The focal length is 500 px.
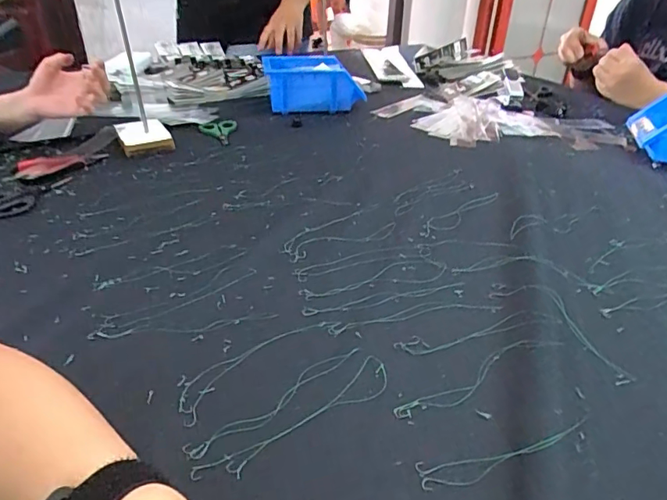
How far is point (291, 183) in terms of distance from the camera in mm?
659

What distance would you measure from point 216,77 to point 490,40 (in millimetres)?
1936

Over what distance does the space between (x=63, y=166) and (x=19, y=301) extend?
0.936 feet

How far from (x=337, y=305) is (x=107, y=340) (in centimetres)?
19.3

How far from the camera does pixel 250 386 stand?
1.192ft

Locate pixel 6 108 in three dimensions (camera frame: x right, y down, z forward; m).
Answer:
(-0.486, -0.211, 0.737)

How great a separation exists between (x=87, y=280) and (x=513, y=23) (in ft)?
8.535

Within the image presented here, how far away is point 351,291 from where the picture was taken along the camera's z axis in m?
0.463

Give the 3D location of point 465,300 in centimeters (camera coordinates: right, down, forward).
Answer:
(12.3, 4.7, 45.9)

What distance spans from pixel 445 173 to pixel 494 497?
475mm

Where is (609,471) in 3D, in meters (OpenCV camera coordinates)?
(0.172, 0.138, 0.308)

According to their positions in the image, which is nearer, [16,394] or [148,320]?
[16,394]

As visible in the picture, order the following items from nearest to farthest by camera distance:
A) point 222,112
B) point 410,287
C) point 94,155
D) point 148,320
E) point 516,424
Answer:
point 516,424, point 148,320, point 410,287, point 94,155, point 222,112

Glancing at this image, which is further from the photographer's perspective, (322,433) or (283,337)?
(283,337)

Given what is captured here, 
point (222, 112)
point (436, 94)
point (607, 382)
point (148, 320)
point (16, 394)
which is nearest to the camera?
point (16, 394)

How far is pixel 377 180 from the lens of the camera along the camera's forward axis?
0.661m

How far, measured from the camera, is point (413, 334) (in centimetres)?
41.4

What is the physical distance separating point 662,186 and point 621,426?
1.538 feet

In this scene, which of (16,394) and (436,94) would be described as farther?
(436,94)

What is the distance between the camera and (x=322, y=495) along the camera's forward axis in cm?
29.5

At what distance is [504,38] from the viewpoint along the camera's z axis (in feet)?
8.408

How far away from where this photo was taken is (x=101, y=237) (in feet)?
1.735

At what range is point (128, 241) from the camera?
522 millimetres
